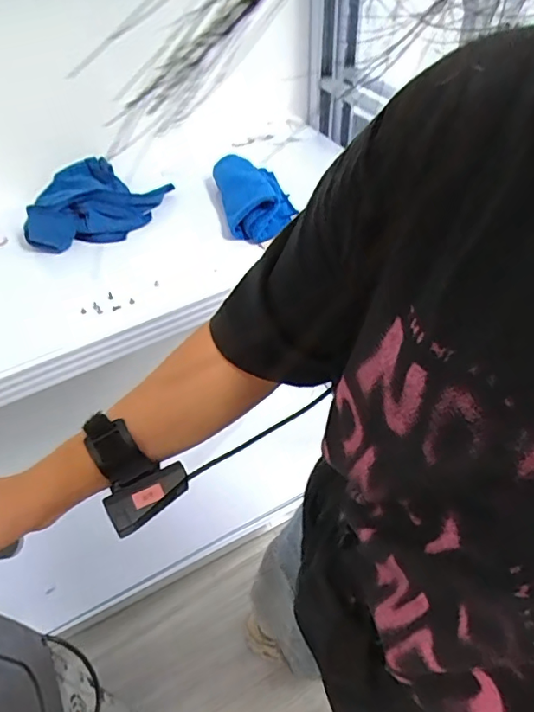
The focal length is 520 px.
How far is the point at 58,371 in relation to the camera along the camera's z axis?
0.70 m

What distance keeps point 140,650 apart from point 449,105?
4.479 ft

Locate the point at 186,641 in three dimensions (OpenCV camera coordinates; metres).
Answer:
(-0.199, 0.705, 1.273)

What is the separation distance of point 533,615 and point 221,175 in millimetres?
826

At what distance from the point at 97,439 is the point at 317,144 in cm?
91.2

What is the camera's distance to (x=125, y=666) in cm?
122.6

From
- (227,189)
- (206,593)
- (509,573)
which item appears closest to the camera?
(509,573)

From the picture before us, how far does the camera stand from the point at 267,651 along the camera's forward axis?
3.988 feet

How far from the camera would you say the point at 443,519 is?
31.1 centimetres

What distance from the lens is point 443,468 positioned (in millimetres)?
286

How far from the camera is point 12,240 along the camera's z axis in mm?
867

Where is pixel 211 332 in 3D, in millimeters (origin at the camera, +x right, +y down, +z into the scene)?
(-47, -20, 439)

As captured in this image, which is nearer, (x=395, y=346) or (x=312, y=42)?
(x=395, y=346)

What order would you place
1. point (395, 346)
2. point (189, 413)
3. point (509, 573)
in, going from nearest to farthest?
1. point (509, 573)
2. point (395, 346)
3. point (189, 413)

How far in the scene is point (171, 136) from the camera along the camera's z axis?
978 millimetres

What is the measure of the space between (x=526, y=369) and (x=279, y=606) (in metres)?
0.79

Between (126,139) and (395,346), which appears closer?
(395,346)

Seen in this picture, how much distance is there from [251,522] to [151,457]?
97.6 cm

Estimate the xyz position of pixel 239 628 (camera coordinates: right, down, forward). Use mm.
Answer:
(-69, 678, 1282)

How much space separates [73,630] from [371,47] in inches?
56.82

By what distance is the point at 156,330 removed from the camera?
29.69 inches

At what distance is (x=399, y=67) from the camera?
1.11 m

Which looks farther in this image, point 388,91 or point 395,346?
point 388,91
